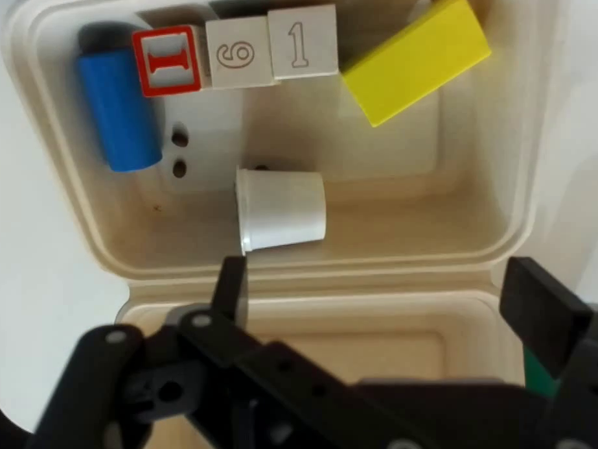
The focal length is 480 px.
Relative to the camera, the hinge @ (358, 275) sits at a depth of 26 cm.
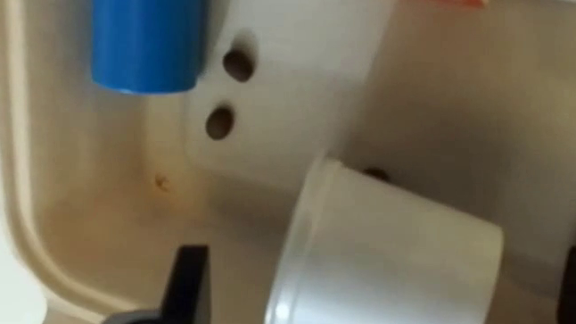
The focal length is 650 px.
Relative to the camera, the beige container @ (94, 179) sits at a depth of 20 cm.
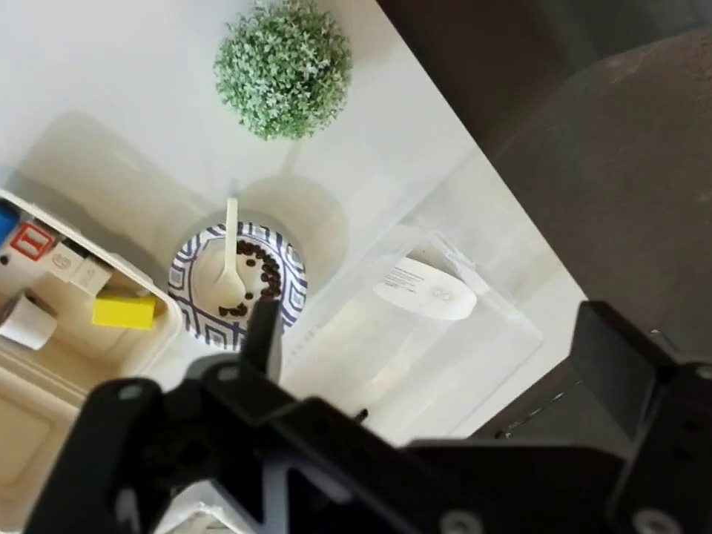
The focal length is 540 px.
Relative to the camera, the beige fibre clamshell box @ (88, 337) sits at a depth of 60 cm.
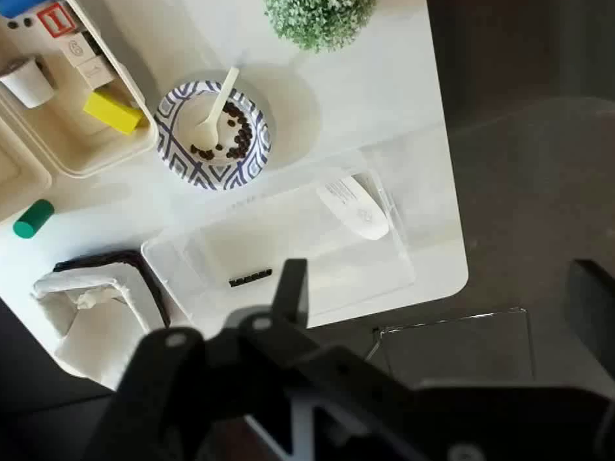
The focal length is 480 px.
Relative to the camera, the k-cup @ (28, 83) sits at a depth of 60 cm.
